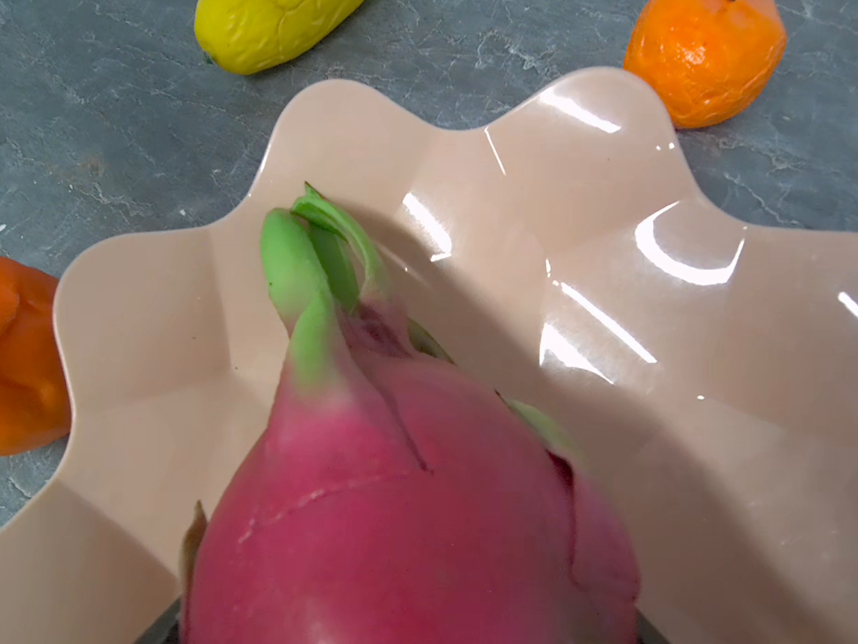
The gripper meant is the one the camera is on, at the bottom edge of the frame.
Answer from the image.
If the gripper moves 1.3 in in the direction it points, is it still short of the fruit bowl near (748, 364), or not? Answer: Yes.
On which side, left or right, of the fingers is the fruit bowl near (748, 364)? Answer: Right.
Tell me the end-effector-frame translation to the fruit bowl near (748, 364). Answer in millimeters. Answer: Right 105 mm, up 23 mm, forward 60 mm.
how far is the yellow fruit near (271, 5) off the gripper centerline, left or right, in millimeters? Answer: Left 63 mm.
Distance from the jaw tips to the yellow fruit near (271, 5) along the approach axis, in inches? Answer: 8.9 in.
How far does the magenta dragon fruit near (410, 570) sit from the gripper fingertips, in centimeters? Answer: 4.1 cm.
